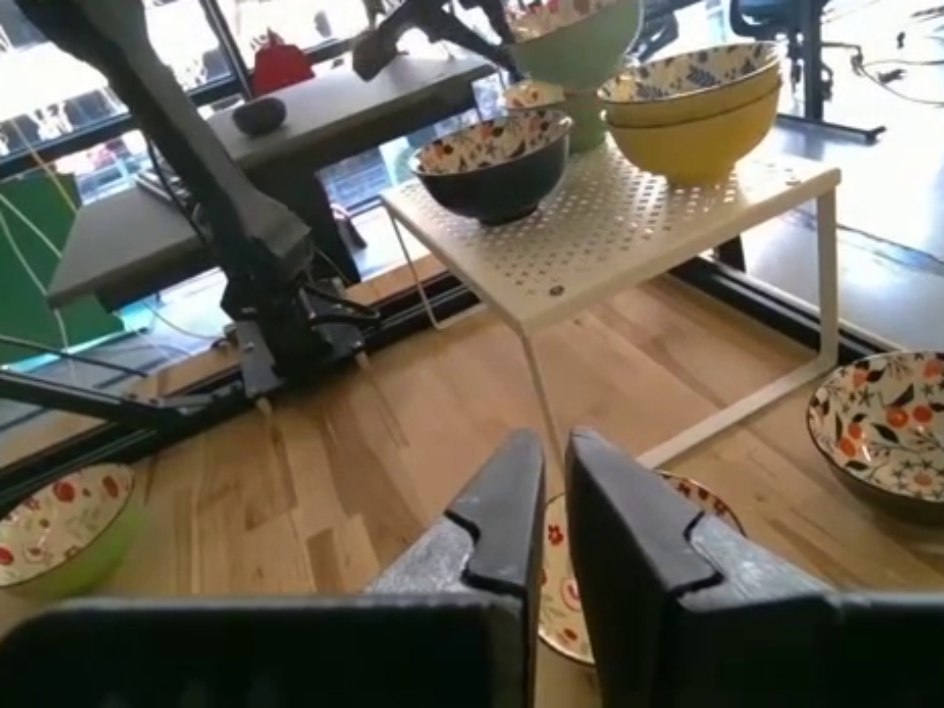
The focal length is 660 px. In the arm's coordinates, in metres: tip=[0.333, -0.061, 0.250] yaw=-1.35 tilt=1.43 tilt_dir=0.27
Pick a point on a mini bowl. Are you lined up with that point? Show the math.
Mini bowl: pixel (490, 168)
Spot straight below the gripper: below the image
Gap right in the image ~ -0.027 m
Gap up in the image ~ 0.344 m
Image right, in the arm's axes = (cos(yaw), sin(yaw)) = (cos(-1.35), sin(-1.35)) = (0.219, -0.976)
Image up, in the arm's axes = (-sin(yaw), cos(yaw)) = (0.976, 0.219)
Move = gap right * image right + gap up * image up = -0.027 * (0.219, -0.976) + 0.344 * (0.976, 0.219) = (0.330, 0.102) m
Goal = tip + move = (0.333, -0.061) + (0.330, 0.102) = (0.663, 0.041) m
Distance to move = sqrt(0.330**2 + 0.102**2) = 0.345 m
Lined up (within 0.02 m)? 0.345 >= 0.02, so no
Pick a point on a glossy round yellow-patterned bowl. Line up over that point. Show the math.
Glossy round yellow-patterned bowl: pixel (712, 68)
Spot straight below the gripper: below the image
Gap right in the image ~ 0.134 m
Gap up in the image ~ 0.398 m
Image right, in the arm's axes = (cos(yaw), sin(yaw)) = (cos(-1.35), sin(-1.35)) = (0.219, -0.976)
Image up, in the arm's axes = (-sin(yaw), cos(yaw)) = (0.976, 0.219)
Move = gap right * image right + gap up * image up = 0.134 * (0.219, -0.976) + 0.398 * (0.976, 0.219) = (0.418, -0.044) m
Goal = tip + move = (0.333, -0.061) + (0.418, -0.044) = (0.751, -0.105) m
Distance to move = sqrt(0.418**2 + (-0.044)**2) = 0.420 m
Lined up to begin with (within 0.02 m)? 0.420 >= 0.02, so no
